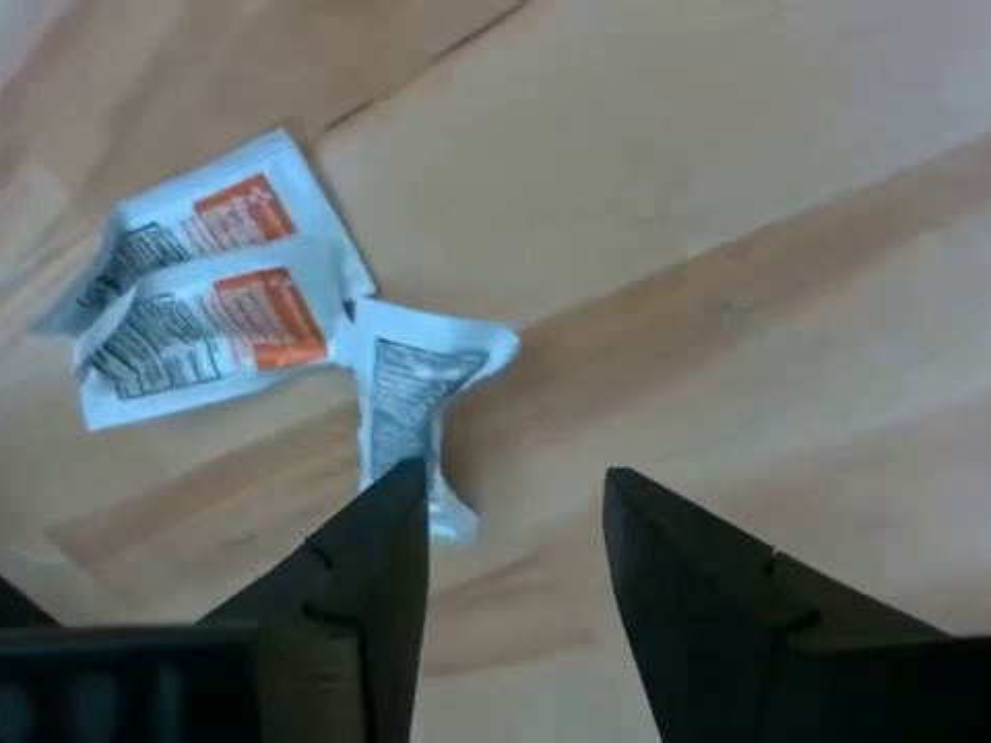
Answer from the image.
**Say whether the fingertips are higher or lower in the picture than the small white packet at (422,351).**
The fingertips are lower in the picture.

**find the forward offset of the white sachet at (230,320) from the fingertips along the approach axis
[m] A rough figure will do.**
0.03 metres.

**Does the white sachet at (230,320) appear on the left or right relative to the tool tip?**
Left.

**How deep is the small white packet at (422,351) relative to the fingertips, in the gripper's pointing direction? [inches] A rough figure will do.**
1 inch.

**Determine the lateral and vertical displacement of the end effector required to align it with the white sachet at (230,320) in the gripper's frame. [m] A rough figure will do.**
It's 0.06 metres left and 0.02 metres up in the gripper's frame.

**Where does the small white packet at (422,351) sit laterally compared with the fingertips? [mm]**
Left: 18 millimetres.

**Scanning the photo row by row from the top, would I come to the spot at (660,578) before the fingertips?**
No.

